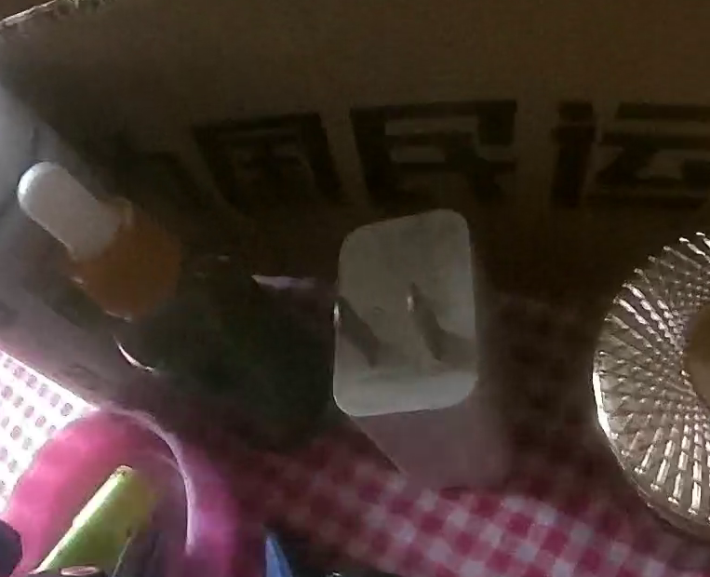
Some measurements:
Input: Tell me if the spot at 537,391 is beyond 10 cm from the camera.
(A) No
(B) Yes
Output: B
Input: In the actual world, the spot at 452,553 is how far from the spot at 537,574?
(A) 3.3 cm
(B) 2.1 cm
(C) 5.4 cm
Output: B
Input: Please tell me the depth of the spot at 283,491 as seen from the camera.
(A) 8.1 cm
(B) 17.3 cm
(C) 37.0 cm
(D) 79.2 cm
Output: B
Input: Estimate the distance from the camera to the spot at 452,553.
(A) 15.0 cm
(B) 7.4 cm
Output: A
Input: How far into the scene is the spot at 72,51, counting from the camera?
(A) 13.6 cm
(B) 24.0 cm
Output: A
Input: Under 20 cm from the camera, the spot at 496,138?
(A) Yes
(B) No
Output: A
